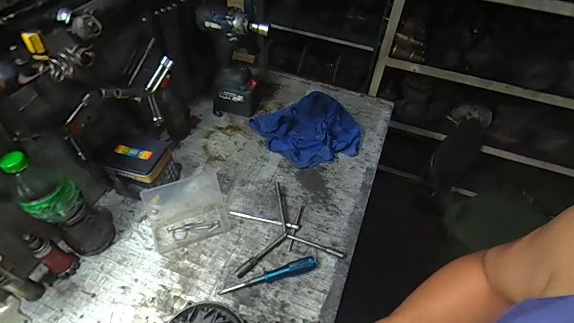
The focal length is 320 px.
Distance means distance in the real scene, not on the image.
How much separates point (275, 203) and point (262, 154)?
6.13 inches

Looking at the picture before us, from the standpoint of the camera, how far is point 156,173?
667 millimetres

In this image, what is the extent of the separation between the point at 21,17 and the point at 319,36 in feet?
4.897

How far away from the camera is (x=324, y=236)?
27.91 inches

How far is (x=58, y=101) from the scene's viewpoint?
545 millimetres

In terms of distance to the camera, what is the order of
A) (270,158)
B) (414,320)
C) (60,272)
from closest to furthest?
(414,320) < (60,272) < (270,158)

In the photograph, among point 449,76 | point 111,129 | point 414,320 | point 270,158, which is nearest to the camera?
point 414,320

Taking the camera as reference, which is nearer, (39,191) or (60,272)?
(39,191)

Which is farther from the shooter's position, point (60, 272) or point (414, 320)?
point (60, 272)

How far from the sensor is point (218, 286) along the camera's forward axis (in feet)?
2.058

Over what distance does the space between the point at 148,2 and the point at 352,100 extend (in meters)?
0.643

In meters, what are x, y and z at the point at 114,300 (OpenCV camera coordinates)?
(-0.327, 0.263, 0.601)

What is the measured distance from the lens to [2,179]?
48.9 centimetres

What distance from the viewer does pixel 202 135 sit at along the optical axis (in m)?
0.883

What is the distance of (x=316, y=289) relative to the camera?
63.5 centimetres

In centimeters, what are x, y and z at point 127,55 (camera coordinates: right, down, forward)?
(-34.3, -22.8, 68.0)

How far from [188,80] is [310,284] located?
612 mm

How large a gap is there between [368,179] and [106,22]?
2.215 ft

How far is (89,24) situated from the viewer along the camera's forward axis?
495mm

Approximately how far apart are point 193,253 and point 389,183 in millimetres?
1609

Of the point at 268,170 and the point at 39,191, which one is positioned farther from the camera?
the point at 268,170

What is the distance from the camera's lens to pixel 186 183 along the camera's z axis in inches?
30.48

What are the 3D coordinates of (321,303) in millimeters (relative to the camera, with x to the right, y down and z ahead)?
(68, 276, 618)
